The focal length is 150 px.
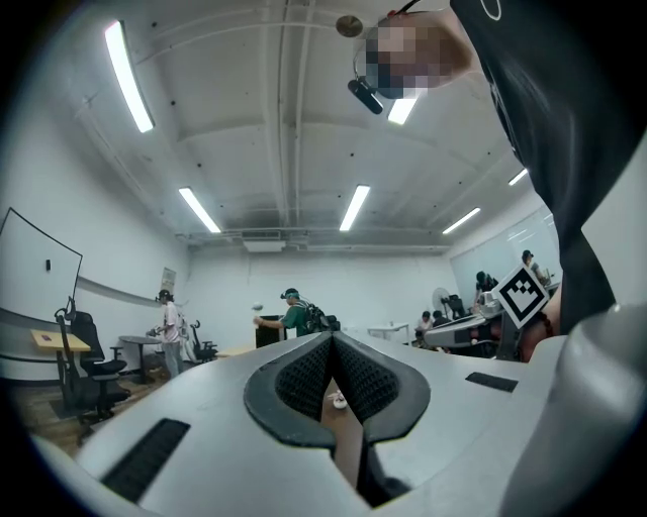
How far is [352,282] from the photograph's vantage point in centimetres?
408.8

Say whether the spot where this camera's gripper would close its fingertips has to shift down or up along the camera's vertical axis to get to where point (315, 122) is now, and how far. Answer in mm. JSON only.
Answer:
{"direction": "up", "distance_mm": 2048}

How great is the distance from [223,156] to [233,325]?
358.8 centimetres

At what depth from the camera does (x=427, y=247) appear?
4.41 metres

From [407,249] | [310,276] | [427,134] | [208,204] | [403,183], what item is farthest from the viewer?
[407,249]

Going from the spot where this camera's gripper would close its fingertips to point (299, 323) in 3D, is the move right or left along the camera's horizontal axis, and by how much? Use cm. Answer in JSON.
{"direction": "left", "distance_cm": 41.4}

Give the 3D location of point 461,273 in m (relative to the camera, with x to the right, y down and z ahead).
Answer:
(4.566, 0.538, 4.304)

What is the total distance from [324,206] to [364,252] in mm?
1841

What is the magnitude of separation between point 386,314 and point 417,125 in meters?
4.28

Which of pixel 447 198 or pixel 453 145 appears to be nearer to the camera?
pixel 453 145

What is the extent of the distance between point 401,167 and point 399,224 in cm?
240.0

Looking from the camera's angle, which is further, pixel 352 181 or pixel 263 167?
pixel 352 181

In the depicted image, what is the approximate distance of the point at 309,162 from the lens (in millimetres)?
2486

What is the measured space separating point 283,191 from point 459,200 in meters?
4.85

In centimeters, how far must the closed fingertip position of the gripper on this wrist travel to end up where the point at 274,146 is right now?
260.8

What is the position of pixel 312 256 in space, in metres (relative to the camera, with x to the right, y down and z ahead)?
(-0.451, -0.018, 4.192)

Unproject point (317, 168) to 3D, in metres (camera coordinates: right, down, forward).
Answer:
(-0.214, -1.696, 2.640)

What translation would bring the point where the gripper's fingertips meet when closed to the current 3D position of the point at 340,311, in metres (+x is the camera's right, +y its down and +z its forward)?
(0.268, 1.315, 3.625)

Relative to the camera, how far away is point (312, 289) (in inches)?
151.64

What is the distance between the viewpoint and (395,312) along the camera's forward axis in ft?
12.92

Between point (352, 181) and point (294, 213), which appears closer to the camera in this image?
point (352, 181)

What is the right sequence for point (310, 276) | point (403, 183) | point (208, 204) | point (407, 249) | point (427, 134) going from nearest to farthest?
point (427, 134) → point (208, 204) → point (403, 183) → point (310, 276) → point (407, 249)

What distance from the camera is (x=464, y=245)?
13.750 feet

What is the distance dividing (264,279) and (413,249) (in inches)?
181.11

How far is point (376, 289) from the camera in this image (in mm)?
4115

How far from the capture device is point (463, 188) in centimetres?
322.3

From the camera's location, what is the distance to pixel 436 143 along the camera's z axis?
85.12 inches
